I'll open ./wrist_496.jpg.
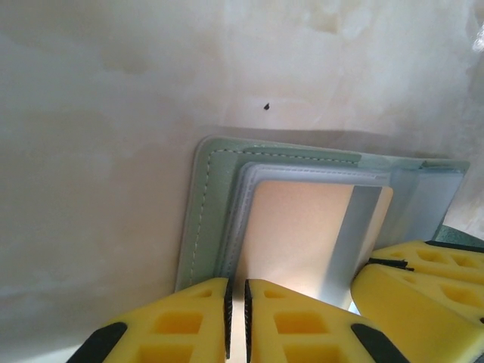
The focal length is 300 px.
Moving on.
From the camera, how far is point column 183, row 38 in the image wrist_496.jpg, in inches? 2.5in
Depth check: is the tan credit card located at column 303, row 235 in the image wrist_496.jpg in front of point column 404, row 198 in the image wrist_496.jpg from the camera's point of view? yes
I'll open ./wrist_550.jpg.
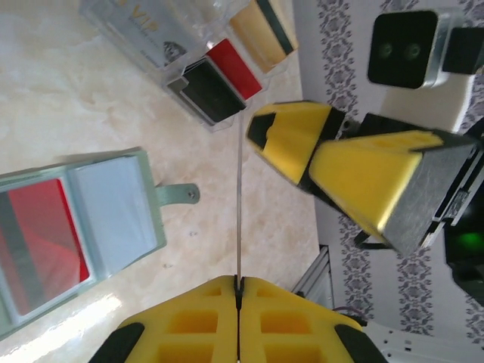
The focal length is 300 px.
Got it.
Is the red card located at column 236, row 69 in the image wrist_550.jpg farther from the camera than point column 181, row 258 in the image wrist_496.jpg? yes
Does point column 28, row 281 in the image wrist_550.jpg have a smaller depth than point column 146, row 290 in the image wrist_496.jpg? no
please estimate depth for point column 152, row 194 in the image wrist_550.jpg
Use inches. 12.0in
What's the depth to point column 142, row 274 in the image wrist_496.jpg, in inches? 3.3in
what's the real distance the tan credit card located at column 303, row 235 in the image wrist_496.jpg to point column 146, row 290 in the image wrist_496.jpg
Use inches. 2.1in
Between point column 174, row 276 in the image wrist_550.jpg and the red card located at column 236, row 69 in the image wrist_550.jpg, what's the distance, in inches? 9.7in
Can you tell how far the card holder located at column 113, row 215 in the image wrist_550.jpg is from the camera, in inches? 10.4in
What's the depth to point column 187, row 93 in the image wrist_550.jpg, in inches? 13.4in
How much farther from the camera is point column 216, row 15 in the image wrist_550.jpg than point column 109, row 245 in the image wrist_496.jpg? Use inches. 9.1in
